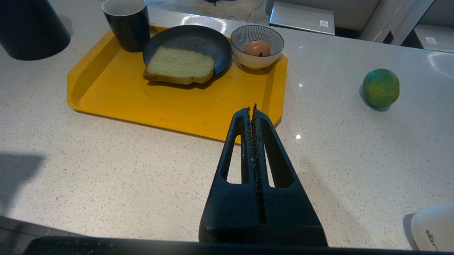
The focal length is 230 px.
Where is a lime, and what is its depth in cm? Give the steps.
Position in the image: (380, 83)
Edge pixels: (380, 68), (380, 106)
Size in the image = 106 - 68 = 38 px
Physical size ~ 7.6 cm
Distance from the camera = focal length * physical size / size in the image = 230 * 7.6 / 38 = 46.0 cm
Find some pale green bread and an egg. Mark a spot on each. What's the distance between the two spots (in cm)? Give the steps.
Pale green bread: at (178, 66), depth ~ 47.0 cm
Egg: at (257, 48), depth ~ 49.9 cm
Difference across the image ~ 17.4 cm
Depth difference = 49.9 - 47.0 = 2.9 cm
Distance = sqrt(difference across the image**2 + depth difference**2) = sqrt(17.4**2 + 2.9**2) = 17.6 cm
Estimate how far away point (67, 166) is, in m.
0.368
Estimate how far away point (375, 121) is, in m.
0.448
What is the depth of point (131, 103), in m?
0.448
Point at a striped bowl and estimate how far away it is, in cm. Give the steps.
Position in the image: (251, 33)
Edge pixels: (233, 50), (283, 41)
Size in the image = sqrt((283 - 233)**2 + (50 - 41)**2) = 51 px
Physical size ~ 11.3 cm
Distance from the camera = focal length * physical size / size in the image = 230 * 11.3 / 51 = 51.0 cm
